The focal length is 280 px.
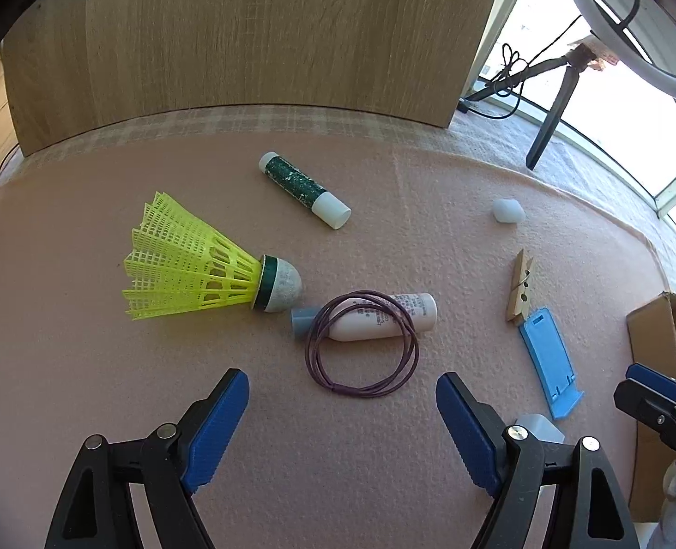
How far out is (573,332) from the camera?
168 millimetres

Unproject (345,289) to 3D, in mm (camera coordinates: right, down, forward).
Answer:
(4, 8, 154)

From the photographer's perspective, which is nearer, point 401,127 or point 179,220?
point 179,220

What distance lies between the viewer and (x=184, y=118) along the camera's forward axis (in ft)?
0.69

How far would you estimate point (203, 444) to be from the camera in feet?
0.22

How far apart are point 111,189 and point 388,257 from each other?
0.707ft

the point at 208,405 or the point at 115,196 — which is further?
the point at 115,196

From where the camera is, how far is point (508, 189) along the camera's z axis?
22.7cm

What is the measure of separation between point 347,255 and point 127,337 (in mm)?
135

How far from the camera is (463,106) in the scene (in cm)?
28.3

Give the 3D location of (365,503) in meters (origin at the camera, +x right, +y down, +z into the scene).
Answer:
(0.013, 0.110, 0.104)

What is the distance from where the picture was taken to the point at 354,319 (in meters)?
0.13

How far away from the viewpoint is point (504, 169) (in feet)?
0.77

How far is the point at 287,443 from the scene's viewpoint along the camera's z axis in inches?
4.47

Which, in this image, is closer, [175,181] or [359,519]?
[359,519]

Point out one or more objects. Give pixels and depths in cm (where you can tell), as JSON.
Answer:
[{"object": "wooden panel", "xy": [249, 49]}, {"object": "wooden clothespin", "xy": [521, 290], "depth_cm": 16.1}, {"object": "blue phone stand", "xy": [549, 361], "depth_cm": 14.8}, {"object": "purple cord ring", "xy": [362, 347]}, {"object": "green glue stick", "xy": [302, 189], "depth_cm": 16.5}, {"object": "yellow shuttlecock", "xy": [203, 262], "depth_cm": 10.6}]

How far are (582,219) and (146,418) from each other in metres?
0.44
